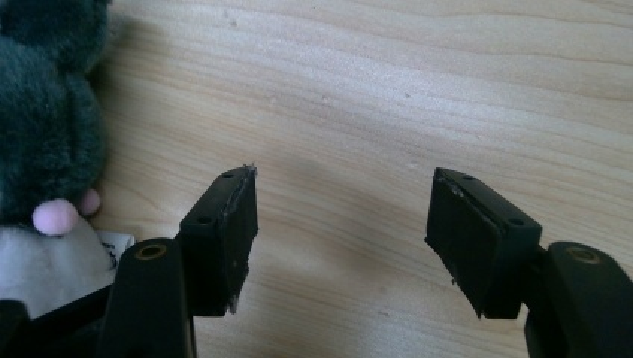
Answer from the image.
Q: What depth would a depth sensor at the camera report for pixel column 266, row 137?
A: Roughly 5.0 in.
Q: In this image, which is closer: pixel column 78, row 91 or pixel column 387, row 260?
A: Looks like pixel column 78, row 91.
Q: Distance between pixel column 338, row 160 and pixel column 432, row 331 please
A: About 3.0 in.
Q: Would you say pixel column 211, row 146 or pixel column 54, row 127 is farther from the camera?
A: Pixel column 211, row 146, I'd say.
